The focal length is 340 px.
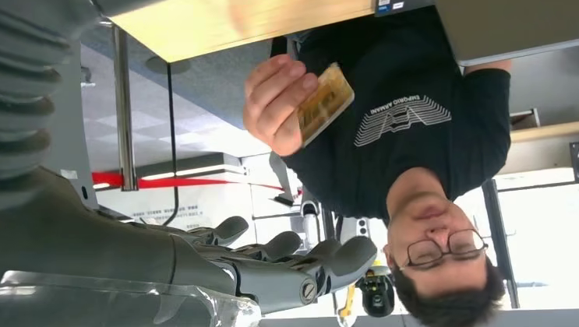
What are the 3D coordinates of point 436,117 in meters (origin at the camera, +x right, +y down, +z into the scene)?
(0.318, -0.099, 0.748)

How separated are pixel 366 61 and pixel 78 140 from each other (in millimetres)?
1042

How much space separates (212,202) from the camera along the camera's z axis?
5670mm

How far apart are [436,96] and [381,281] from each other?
1329 mm

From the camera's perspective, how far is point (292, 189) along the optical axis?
12.191 feet

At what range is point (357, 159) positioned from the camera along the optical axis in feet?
2.566

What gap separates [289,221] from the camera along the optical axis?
6.022m

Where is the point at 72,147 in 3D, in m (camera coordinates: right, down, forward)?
(-0.775, -0.057, 1.153)

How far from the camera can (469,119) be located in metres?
0.758

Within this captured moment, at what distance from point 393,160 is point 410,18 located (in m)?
0.332

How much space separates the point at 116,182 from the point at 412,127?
1241 mm

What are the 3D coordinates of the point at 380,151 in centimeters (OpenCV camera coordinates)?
(20.3, -2.7, 76.5)

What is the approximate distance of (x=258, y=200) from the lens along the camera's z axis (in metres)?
6.009

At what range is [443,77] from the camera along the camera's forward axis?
76.4 cm

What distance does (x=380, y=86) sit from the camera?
77.5cm

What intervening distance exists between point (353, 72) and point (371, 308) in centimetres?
151.1

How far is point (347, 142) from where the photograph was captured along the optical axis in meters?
0.788

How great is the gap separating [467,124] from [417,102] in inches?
4.80
